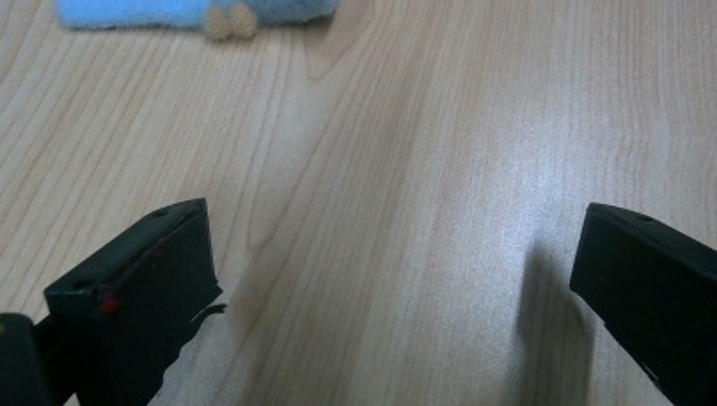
Operator: Distance of point (x=533, y=210) from the lens? Answer in mm. Answer in a sentence.
Robot: Relative to the camera, point (x=533, y=210) sits at a depth of 110 millimeters.
Operator: What's the depth to point (x=4, y=126)? Answer in mm. Answer in a sentence.
Robot: Measured from the camera, point (x=4, y=126) is 128 millimeters away.
Operator: Can you see whether point (x=414, y=39) or point (x=190, y=359) is farther from the camera? Answer in a sentence.
Robot: Seen from the camera, of point (x=414, y=39) and point (x=190, y=359) the further one is point (x=414, y=39).
Operator: Checking: how far is point (x=645, y=22) from my camera right now? Answer in mm. Answer in a sentence.
Robot: The distance from the camera to point (x=645, y=22) is 131 millimeters.
Operator: At what distance from the camera does point (x=597, y=328) appear? Answer in mm. Answer in a sentence.
Robot: Along the camera's viewing axis, point (x=597, y=328) is 99 millimeters out.
Operator: How far from the camera would you say point (x=332, y=226) is? Answer in mm. Answer in a sentence.
Robot: Seen from the camera, point (x=332, y=226) lies at a depth of 111 millimeters.
Operator: Calculate the distance from point (x=414, y=39) to point (x=4, y=126). Answer in mm. Answer in a sentence.
Robot: The straight-line distance between point (x=414, y=39) and point (x=4, y=126) is 142 millimeters.
Operator: what's the real distance point (x=332, y=226) to point (x=533, y=210)
Answer in mm. Answer in a sentence.
Robot: The distance from point (x=332, y=226) to point (x=533, y=210) is 58 millimeters.
